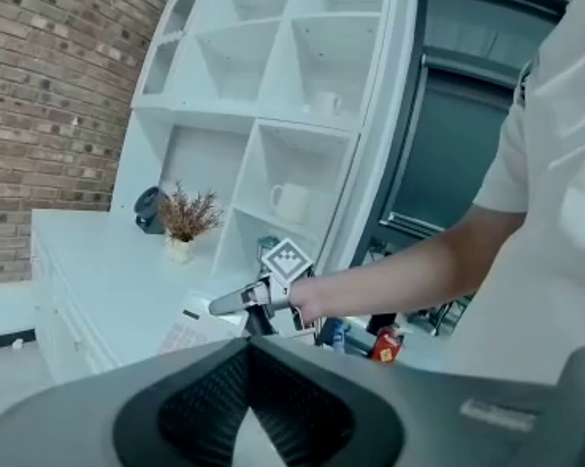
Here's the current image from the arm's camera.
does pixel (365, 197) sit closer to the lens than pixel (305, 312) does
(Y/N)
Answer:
N.
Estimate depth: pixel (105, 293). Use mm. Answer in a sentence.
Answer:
I'd estimate 443 millimetres.
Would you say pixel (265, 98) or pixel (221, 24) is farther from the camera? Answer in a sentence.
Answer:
Pixel (221, 24) is farther.
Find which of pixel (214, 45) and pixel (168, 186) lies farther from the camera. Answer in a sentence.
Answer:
Pixel (168, 186) is deeper.
